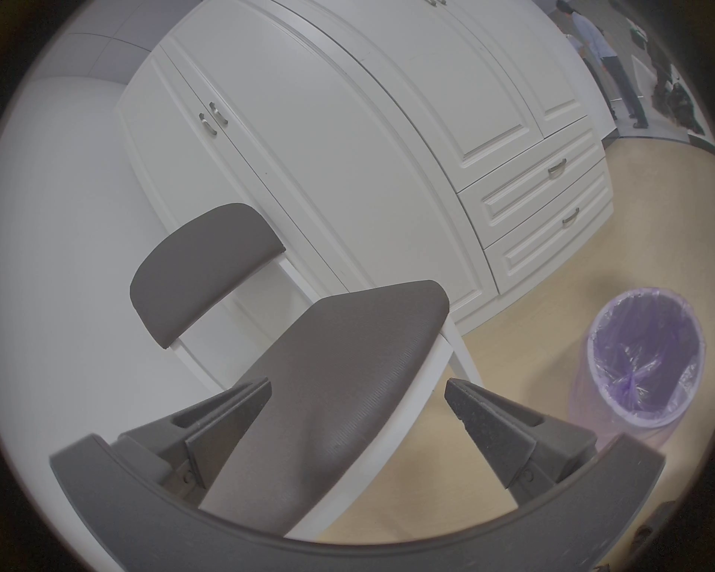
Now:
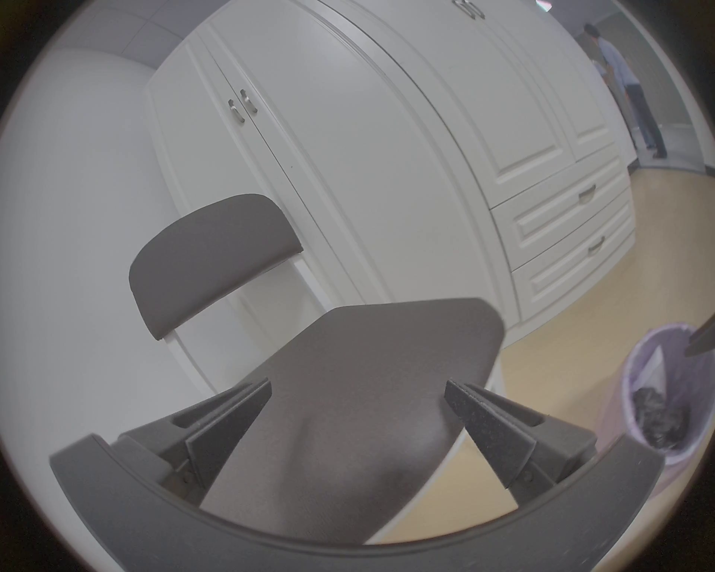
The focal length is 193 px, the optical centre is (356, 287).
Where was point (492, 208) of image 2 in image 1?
[458, 192]
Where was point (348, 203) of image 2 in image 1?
[322, 201]
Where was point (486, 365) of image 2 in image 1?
[426, 335]
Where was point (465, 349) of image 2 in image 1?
[409, 324]
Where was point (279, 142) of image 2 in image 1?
[252, 150]
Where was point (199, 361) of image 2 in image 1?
[202, 363]
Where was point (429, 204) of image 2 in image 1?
[398, 194]
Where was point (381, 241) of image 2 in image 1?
[356, 233]
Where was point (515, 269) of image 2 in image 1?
[487, 246]
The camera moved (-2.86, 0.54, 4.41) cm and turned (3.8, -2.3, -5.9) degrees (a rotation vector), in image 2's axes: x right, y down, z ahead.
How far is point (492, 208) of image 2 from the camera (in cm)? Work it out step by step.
Match in image 1: (458, 192)
Lens distortion: too large to triangulate
Estimated depth ≈ 40.2 cm
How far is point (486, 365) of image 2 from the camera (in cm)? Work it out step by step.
Match in image 1: (426, 335)
Lens distortion: too large to triangulate
Estimated depth ≈ 11.6 cm
